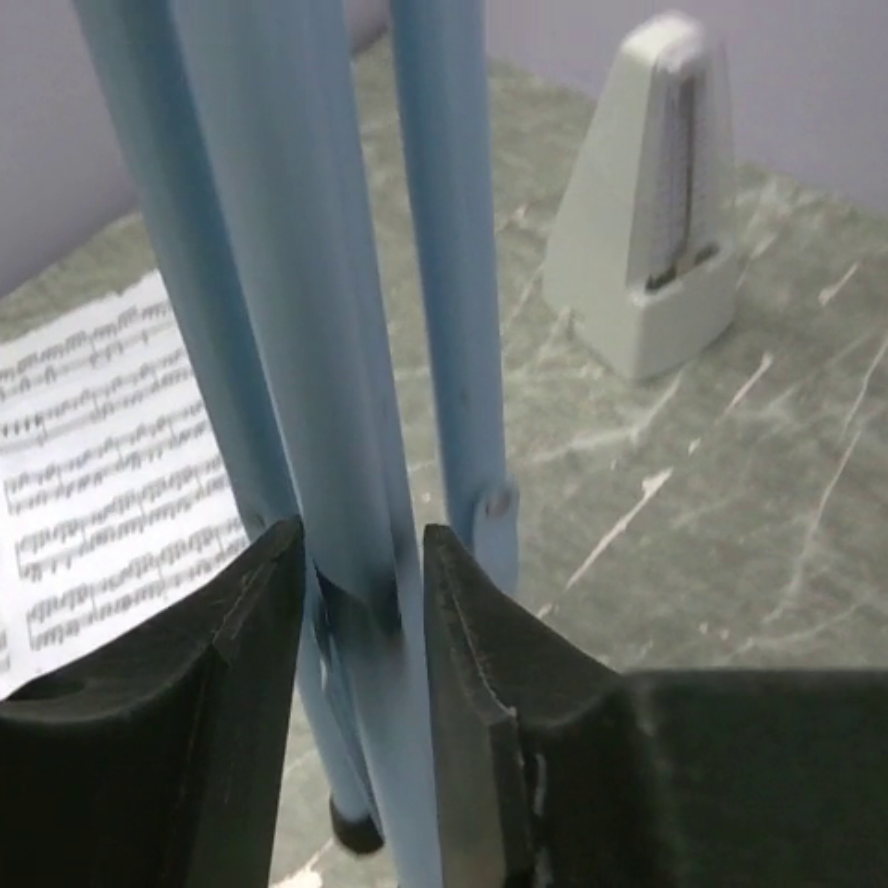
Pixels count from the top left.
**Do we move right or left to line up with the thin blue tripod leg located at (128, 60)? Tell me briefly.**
My answer: left.

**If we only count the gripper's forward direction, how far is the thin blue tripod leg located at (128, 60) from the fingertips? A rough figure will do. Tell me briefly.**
3 cm or so.

